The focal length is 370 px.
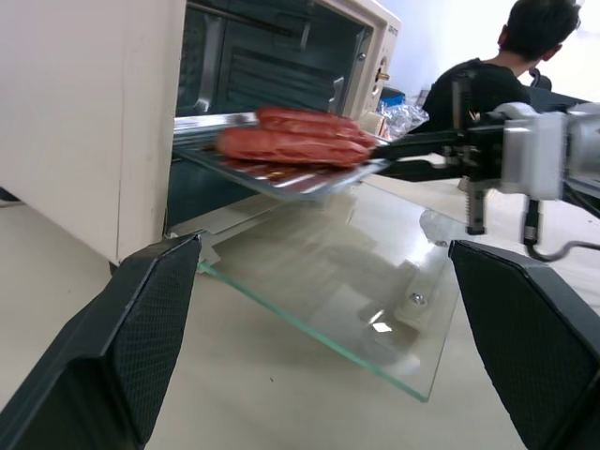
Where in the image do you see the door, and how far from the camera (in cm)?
(375, 281), 29.8 cm

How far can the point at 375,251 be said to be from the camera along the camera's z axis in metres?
0.342

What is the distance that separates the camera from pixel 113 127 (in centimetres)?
18.6

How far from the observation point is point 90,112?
191 millimetres

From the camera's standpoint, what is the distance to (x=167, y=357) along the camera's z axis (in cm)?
7.7

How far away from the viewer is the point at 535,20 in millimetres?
946

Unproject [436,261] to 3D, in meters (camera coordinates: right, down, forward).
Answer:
(0.128, 0.033, 0.345)

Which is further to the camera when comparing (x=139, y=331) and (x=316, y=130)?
(x=316, y=130)

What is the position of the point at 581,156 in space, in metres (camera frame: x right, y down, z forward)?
(0.182, -0.045, 0.235)

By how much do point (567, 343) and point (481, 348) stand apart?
0.026m

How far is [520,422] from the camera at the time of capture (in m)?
0.071

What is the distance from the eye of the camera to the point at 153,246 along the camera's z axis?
0.087 meters

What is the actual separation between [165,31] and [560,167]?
9.54 inches

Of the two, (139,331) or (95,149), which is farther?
(95,149)

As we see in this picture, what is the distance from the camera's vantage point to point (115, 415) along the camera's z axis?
0.062m

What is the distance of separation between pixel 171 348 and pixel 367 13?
323 millimetres

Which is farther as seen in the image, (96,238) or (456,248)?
(96,238)

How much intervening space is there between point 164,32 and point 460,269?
0.477 feet
